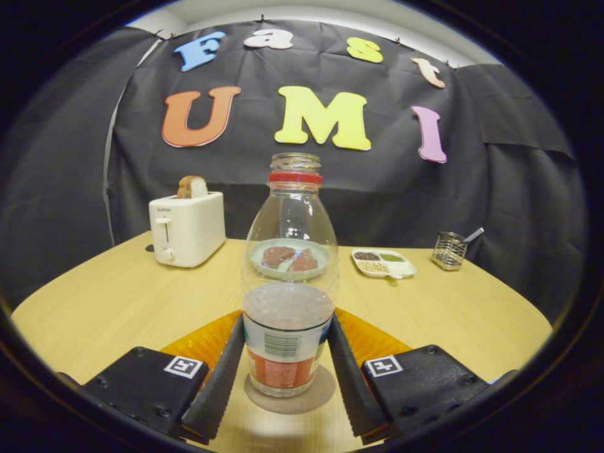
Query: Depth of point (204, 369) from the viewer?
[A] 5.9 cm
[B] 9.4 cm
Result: A
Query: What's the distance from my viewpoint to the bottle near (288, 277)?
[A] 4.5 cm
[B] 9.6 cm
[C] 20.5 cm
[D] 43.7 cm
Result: B
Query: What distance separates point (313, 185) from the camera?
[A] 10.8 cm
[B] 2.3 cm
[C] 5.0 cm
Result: A
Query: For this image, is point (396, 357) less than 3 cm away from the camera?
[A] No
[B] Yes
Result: A
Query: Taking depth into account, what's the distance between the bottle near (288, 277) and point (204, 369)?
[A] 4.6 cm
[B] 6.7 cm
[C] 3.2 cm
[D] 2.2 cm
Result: B
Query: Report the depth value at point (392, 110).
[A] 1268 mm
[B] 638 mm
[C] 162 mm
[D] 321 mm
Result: B
